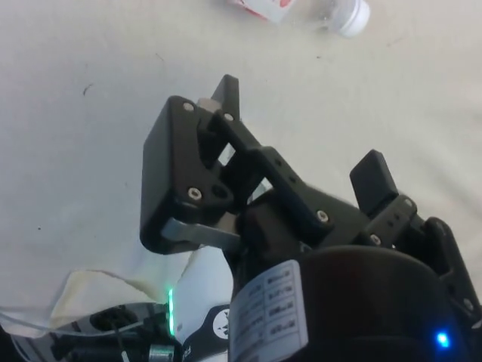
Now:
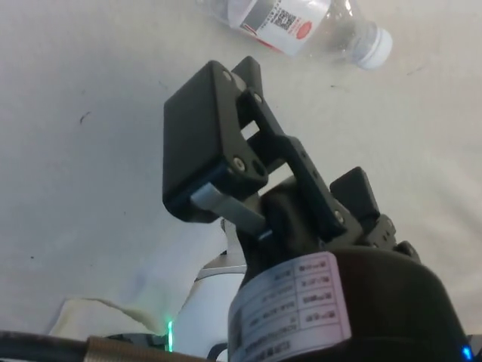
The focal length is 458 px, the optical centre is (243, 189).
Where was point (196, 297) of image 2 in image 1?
[195, 265]
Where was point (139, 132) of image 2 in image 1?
[137, 104]
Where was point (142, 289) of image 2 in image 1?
[143, 260]
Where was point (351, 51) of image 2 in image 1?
[332, 20]
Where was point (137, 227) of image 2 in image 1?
[137, 198]
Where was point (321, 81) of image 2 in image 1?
[307, 52]
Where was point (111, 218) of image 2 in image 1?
[112, 189]
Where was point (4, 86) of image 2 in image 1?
[11, 60]
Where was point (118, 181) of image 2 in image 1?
[119, 152]
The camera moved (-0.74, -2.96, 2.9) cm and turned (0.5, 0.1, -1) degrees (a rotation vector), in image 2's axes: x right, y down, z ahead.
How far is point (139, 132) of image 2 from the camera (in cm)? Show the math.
In image 1: (137, 104)
Lens distortion: small
Without the rotation = (137, 104) rotated by (-0.5, -0.1, 1) degrees = (138, 106)
Disparity in y = 106 − 132 = -26 px
Pixels from centre = 106 − 189 = -83 px
Depth = (focal length × move down − pixels from centre × move ahead) / disparity = (458 × (-2.96) − (-83) × 2.9) / (-26) = (-1355.68 − (-240.7)) / (-26) = -1114.98 / (-26) = 42.9 cm
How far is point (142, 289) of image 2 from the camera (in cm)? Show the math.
In image 1: (143, 260)
Lens distortion: small
Without the rotation = (143, 260) rotated by (-0.5, -0.1, 1) degrees = (141, 262)
Disparity in y = 262 − 289 = -27 px
Pixels from centre = 262 − 189 = 73 px
Depth = (focal length × move down − pixels from centre × move ahead) / disparity = (458 × (-2.96) − 73 × 2.9) / (-27) = (-1355.68 − 211.7) / (-27) = -1567.38 / (-27) = 58.1 cm
